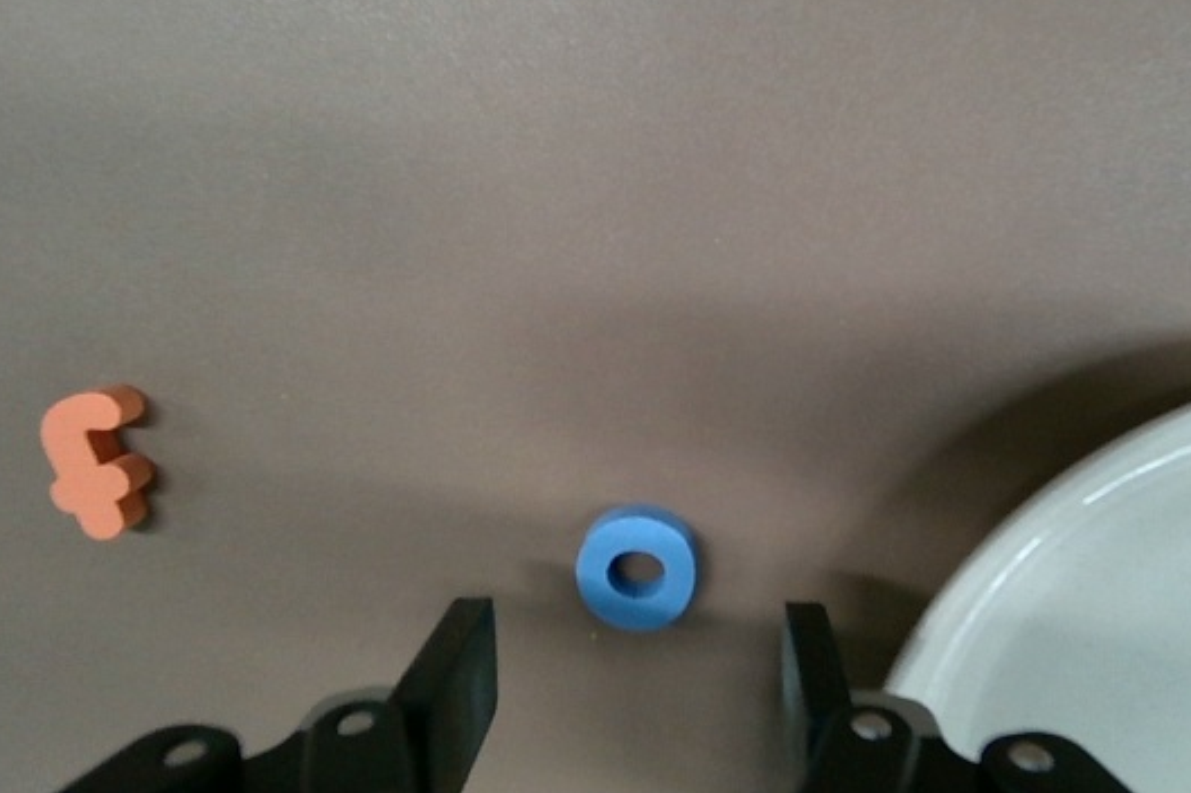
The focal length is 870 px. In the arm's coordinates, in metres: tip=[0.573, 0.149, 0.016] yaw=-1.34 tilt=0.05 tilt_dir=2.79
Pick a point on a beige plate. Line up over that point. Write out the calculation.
Beige plate: pixel (1149, 532)
Spot straight below the gripper: (650, 610)
Gap right in the picture ≈ 0.101 m
Gap up in the picture ≈ 0.015 m
Picture right, in the arm's axes = (cos(yaw), sin(yaw)) = (cos(-1.34), sin(-1.34)) = (0.229, -0.973)
Picture up, in the arm's axes = (-sin(yaw), cos(yaw)) = (0.973, 0.229)
Move = gap right × picture right + gap up × picture up = 0.101 × (0.229, -0.973) + 0.015 × (0.973, 0.229) = (0.038, -0.095) m
Goal = tip + move = (0.573, 0.149) + (0.038, -0.095) = (0.611, 0.054) m
Length of the move = √(0.038² + (-0.095)²) = 0.102 m
Lined up before the move (within 0.02 m)? 0.102 ≥ 0.02, so no
